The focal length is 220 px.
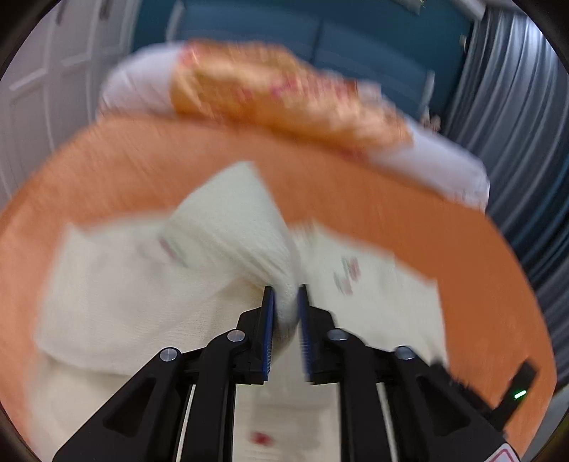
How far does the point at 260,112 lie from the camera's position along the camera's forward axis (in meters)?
0.56

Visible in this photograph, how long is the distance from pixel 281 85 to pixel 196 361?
66.6 centimetres

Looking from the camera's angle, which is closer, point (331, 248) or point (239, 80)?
point (331, 248)

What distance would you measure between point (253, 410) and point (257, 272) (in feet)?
0.46

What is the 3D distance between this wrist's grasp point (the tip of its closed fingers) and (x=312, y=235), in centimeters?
21.4

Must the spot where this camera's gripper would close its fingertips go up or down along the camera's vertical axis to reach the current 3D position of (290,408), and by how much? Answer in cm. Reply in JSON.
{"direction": "down", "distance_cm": 12.3}

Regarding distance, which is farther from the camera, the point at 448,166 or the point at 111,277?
the point at 448,166

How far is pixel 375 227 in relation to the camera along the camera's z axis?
40.2cm

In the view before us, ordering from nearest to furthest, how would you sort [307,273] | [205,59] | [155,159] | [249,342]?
1. [249,342]
2. [307,273]
3. [155,159]
4. [205,59]

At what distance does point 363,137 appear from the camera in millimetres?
576

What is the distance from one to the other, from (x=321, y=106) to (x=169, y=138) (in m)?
0.43

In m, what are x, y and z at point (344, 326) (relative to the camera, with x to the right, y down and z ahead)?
(0.067, 0.101, 0.231)

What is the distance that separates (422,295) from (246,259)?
295 millimetres

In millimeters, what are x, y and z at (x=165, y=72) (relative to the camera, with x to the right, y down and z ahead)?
(-367, -508, 453)

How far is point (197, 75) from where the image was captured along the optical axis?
1.569ft

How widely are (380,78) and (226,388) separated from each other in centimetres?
175.5

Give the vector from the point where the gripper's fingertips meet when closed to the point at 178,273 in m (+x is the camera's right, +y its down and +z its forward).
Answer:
(-0.113, 0.002, 0.082)

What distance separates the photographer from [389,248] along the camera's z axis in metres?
0.37

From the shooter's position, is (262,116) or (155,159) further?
(262,116)

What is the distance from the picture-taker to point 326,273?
0.28 m

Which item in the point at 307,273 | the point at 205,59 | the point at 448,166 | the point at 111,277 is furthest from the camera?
the point at 448,166

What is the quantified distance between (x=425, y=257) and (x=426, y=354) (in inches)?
8.87

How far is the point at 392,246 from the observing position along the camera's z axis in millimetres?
376

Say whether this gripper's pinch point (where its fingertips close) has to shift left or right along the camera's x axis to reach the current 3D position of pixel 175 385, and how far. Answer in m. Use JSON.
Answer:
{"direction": "left", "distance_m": 0.035}

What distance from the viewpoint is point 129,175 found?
13.08 inches

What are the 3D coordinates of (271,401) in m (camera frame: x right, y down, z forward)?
(-0.013, 0.150, 0.161)

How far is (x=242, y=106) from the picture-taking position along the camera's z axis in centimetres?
55.1
